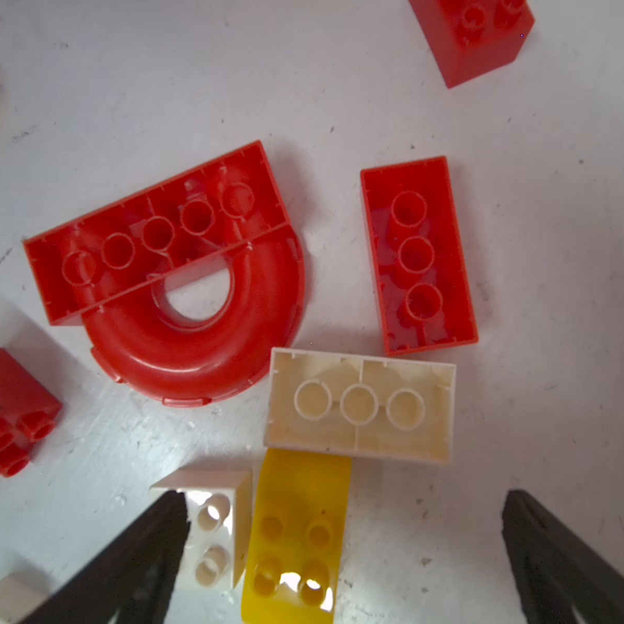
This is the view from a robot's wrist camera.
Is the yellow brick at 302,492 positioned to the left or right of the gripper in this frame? left
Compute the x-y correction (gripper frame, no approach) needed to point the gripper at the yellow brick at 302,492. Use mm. 15 left, then 22 down
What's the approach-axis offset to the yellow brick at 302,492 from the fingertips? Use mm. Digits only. 22
